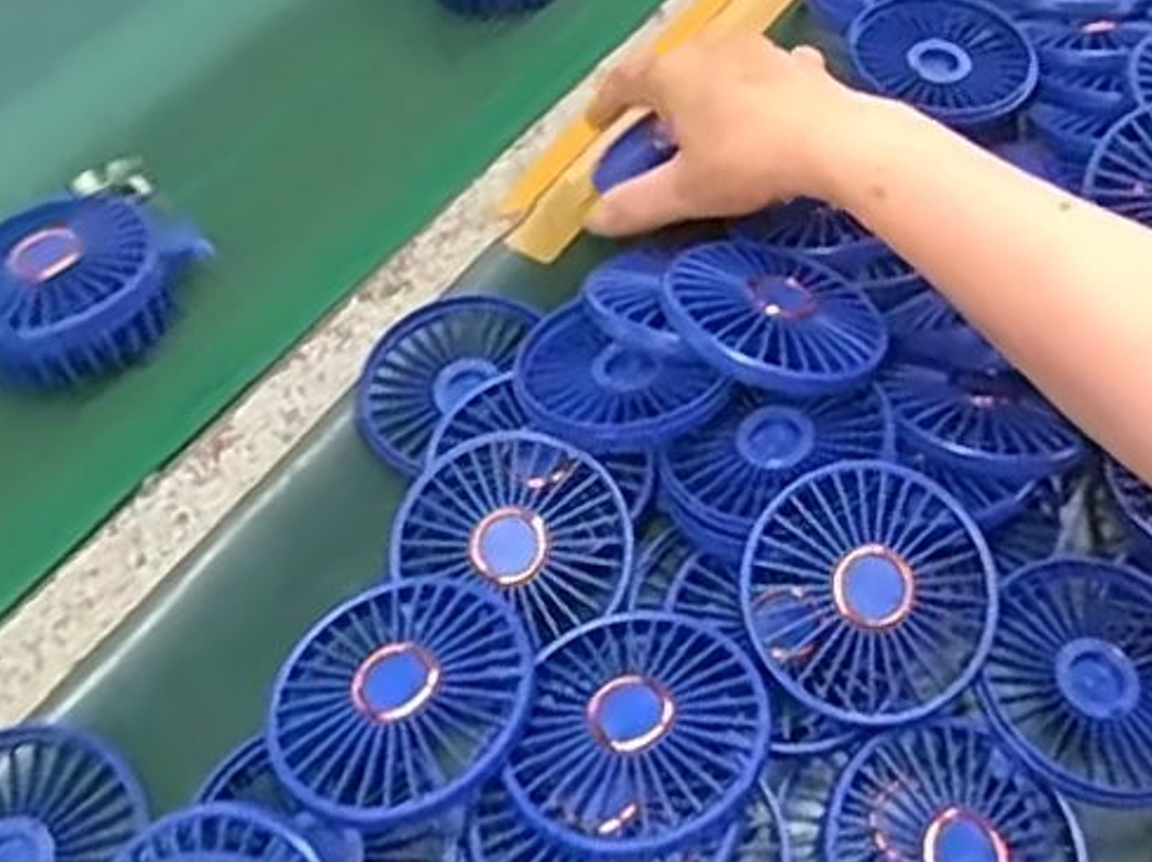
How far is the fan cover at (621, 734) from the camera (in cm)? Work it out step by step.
Edges: (512, 748), (768, 748)
Real size: about 8.4 cm
Size in pixels = 768 - 512 = 256 px
Focal length: about 1380 px
Distance from the camera = focal length * real size / size in pixels = 1380 * 8.4 / 256 = 45.3 cm
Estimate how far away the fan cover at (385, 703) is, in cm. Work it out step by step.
Edges: (270, 703), (528, 703)
Real size: about 8.6 cm
Size in pixels = 528 - 270 = 258 px
Distance from the camera = focal length * real size / size in pixels = 1380 * 8.6 / 258 = 46.0 cm
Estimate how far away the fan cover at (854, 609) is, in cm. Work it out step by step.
Edges: (869, 459), (869, 727)
Real size: about 9.5 cm
Size in pixels = 727 - 459 = 268 px
Distance from the camera = focal length * real size / size in pixels = 1380 * 9.5 / 268 = 48.9 cm
